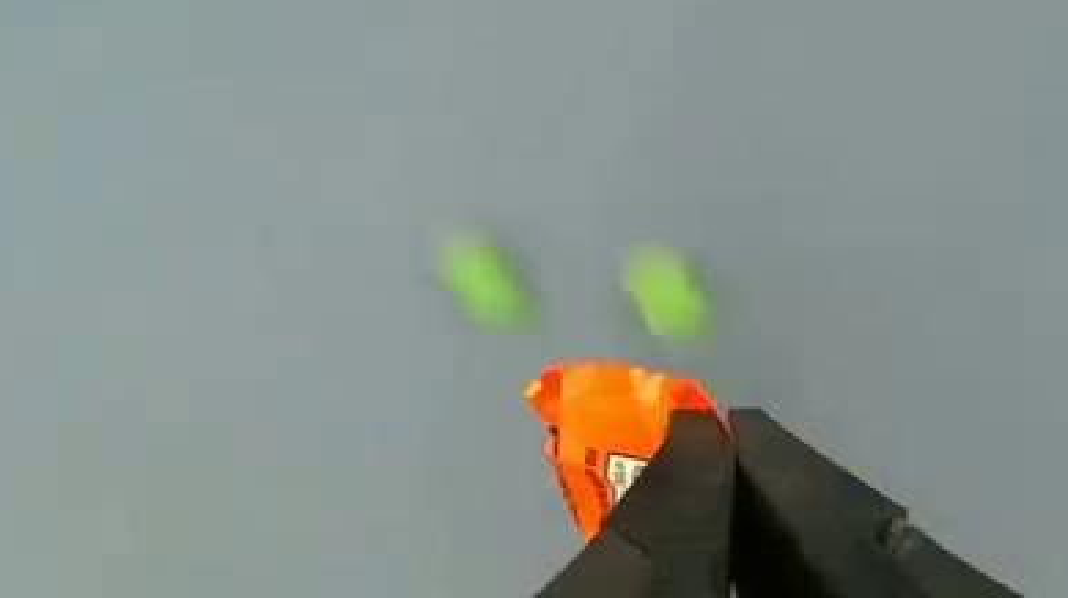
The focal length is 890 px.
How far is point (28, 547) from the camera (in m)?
0.187
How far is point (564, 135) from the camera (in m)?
0.178
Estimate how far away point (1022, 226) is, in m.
0.176
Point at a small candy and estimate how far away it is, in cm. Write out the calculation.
Location: (663, 286)
Edge pixels: (641, 248), (690, 340)
Size in pixels = √((690 - 641)² + (340 - 248)²) = 104 px
Physical size ≈ 2.1 cm
Depth = focal length × physical size / size in pixels = 890 × 2.1 / 104 = 18.0 cm
